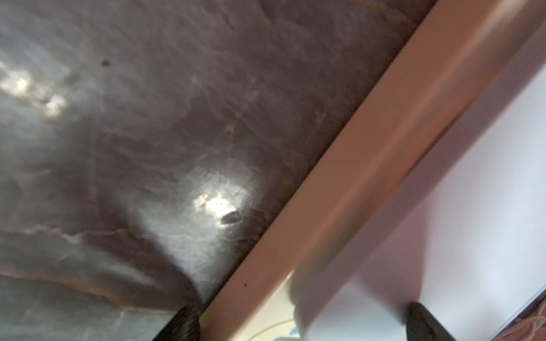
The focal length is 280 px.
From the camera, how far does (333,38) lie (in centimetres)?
7.2

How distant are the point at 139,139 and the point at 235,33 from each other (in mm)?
32

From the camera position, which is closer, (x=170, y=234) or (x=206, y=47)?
(x=206, y=47)

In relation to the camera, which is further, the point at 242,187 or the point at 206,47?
the point at 242,187

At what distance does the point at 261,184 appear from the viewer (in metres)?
0.088

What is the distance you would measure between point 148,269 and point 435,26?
0.105 meters

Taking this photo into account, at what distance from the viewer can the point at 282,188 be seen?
0.091 metres

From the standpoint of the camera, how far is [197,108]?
0.231ft

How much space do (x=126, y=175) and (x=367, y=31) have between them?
0.071 meters

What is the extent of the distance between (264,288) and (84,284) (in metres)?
0.050

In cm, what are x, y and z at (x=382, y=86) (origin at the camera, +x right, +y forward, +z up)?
(3.2, 7.8, 2.3)

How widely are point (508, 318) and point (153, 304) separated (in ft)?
0.518

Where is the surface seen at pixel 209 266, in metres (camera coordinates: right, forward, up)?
(-0.021, 0.098, -0.030)

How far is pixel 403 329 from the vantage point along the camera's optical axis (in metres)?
0.098

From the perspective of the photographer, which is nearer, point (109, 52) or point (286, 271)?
point (109, 52)

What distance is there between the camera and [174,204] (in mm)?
82

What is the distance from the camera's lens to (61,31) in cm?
5.5

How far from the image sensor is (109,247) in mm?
82

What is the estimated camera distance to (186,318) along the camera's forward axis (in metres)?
0.091

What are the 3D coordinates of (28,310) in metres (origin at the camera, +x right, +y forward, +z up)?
(-0.064, 0.083, -0.035)

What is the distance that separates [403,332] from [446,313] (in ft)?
0.064
